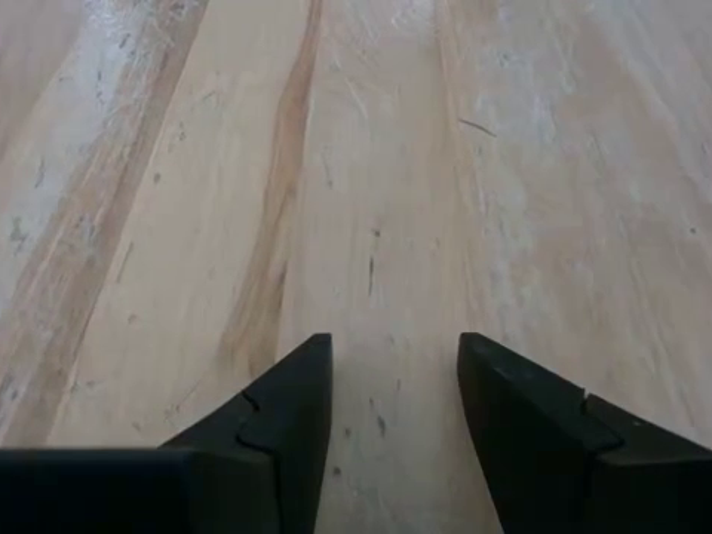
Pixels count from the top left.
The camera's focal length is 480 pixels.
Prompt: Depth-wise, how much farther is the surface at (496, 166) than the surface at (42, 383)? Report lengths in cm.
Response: roughly 3.8 centimetres

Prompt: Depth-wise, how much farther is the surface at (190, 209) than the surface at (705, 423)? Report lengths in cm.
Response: roughly 3.0 centimetres

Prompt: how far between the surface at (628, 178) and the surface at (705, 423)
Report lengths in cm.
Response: roughly 7.2 centimetres

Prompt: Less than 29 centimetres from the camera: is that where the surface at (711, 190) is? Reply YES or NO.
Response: YES

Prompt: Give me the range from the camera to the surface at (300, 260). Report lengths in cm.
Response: roughly 12.4 centimetres

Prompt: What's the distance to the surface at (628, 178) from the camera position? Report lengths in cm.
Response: roughly 14.3 centimetres

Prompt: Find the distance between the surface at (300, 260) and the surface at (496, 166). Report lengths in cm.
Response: roughly 6.6 centimetres

